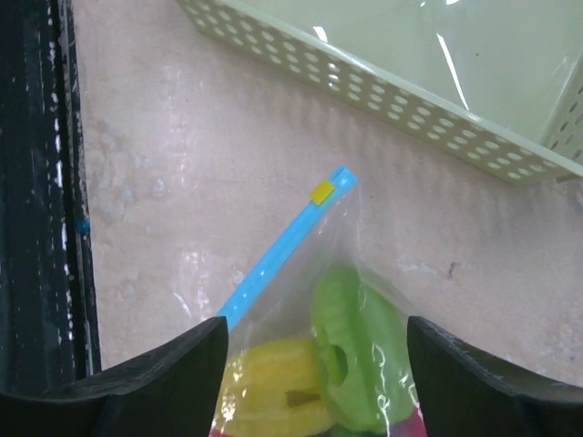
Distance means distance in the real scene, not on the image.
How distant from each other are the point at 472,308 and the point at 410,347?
0.523 feet

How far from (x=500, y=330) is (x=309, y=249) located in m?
0.146

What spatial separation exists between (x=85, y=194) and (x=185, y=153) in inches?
3.10

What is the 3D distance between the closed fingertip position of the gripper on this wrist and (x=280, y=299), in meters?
0.137

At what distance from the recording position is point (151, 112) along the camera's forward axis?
300 mm

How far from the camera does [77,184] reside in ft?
0.981

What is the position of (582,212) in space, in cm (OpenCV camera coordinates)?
(20.9, -0.4, 26.6)

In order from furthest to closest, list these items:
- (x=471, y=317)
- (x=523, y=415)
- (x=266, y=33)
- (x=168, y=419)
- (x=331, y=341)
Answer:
(x=471, y=317), (x=266, y=33), (x=331, y=341), (x=168, y=419), (x=523, y=415)

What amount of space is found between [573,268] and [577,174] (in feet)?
0.355

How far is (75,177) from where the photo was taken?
0.299 meters

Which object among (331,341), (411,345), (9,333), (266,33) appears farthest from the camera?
(9,333)

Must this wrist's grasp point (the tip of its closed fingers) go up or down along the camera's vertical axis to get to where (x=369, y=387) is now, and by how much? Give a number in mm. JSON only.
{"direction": "down", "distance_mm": 48}

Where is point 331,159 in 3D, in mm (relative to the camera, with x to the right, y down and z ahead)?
(29, -42, 285)

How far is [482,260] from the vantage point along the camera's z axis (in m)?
0.270

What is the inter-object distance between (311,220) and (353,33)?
157 mm

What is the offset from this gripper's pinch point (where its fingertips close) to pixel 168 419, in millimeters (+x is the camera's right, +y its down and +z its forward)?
(-36, 6, -57)

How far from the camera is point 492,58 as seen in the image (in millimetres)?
278

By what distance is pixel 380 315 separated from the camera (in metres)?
0.212

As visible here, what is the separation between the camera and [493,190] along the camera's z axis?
0.273m

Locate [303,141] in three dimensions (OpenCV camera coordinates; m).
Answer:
(0.009, -0.056, 0.288)

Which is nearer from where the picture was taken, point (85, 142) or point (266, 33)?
point (266, 33)

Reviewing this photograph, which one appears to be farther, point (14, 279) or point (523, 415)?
point (14, 279)

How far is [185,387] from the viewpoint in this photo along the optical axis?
9.8cm

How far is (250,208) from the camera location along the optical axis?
0.288 meters

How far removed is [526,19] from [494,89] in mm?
60

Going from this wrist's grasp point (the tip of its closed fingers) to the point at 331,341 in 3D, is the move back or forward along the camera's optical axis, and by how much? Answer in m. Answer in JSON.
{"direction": "forward", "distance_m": 0.069}

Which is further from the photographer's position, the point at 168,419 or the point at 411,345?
the point at 411,345
